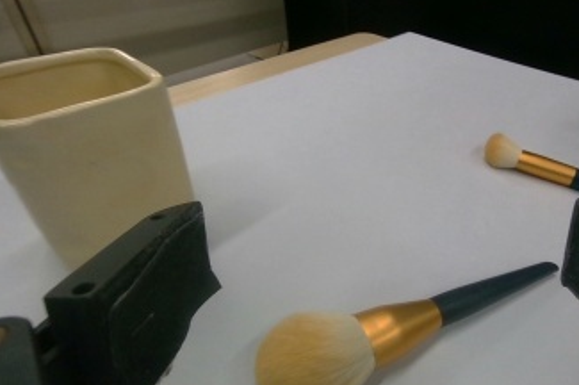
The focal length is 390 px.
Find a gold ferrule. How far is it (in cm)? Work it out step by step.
Position in the image: (398, 325)
Edge pixels: (393, 305), (412, 347)
Span in the image = sqrt((412 - 393)**2 + (347 - 305)**2) = 46 px
Physical span ~ 2.3 cm
Depth = focal length * physical span / span in the image = 390 * 2.3 / 46 = 19.5 cm
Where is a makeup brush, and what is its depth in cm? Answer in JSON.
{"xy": [506, 155], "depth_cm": 33.7}
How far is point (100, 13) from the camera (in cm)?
126.3
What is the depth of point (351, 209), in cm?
29.6
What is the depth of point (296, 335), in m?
0.176
